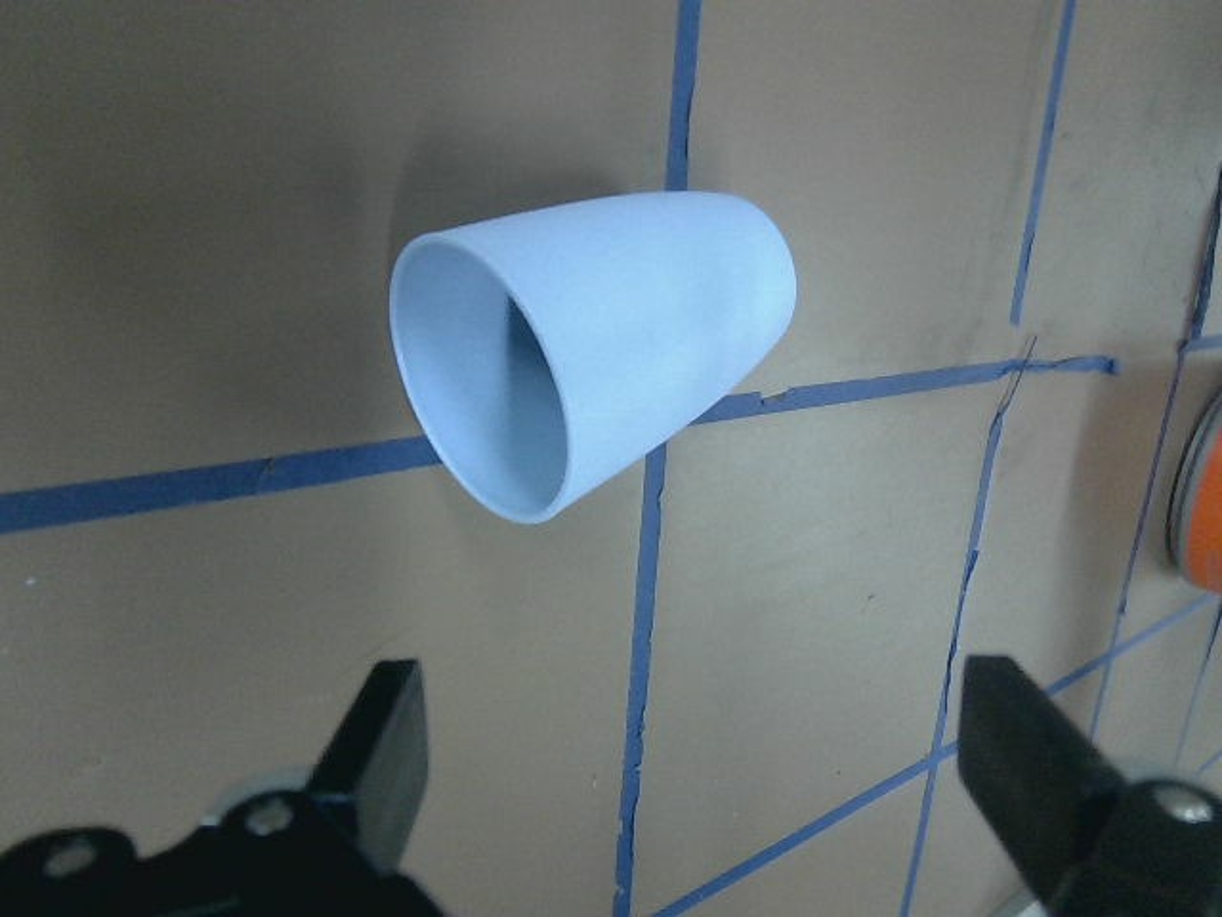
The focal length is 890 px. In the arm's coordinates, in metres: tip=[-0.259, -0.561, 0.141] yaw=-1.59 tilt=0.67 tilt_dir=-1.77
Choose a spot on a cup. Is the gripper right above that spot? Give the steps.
Cup: at (566, 335)
Spot straight below the gripper: (384, 472)
Offset right in the image ≈ 0.018 m
Offset up in the image ≈ 0.049 m
Image right, in the arm's axes = (cos(yaw), sin(yaw)) = (cos(-1.59), sin(-1.59)) = (-0.019, -1.000)
Image up, in the arm's axes = (-sin(yaw), cos(yaw)) = (1.000, -0.019)
Move = offset right × image right + offset up × image up = 0.018 × (-0.019, -1.000) + 0.049 × (1.000, -0.019) = (0.049, -0.019) m
New position = tip + move = (-0.259, -0.561) + (0.049, -0.019) = (-0.210, -0.580) m
Distance to move = √(0.049² + (-0.019)²) = 0.053 m
Lined up (within 0.02 m)? 0.053 ≥ 0.02, so no
